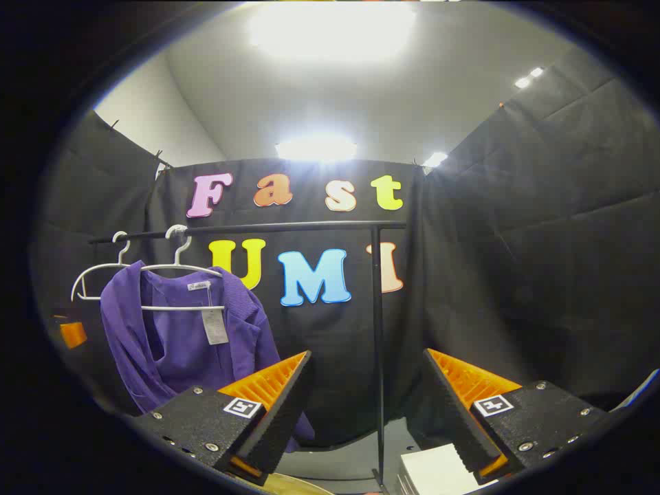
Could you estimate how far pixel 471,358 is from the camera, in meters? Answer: 0.655 meters.
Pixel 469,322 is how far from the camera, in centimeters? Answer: 74.3 centimeters.
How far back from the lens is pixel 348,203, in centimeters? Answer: 131.2 centimeters.
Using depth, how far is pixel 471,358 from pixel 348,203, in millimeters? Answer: 1146 millimeters.
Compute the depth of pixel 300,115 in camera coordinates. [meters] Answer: 2.526 meters.
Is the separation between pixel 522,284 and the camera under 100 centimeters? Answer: Yep.
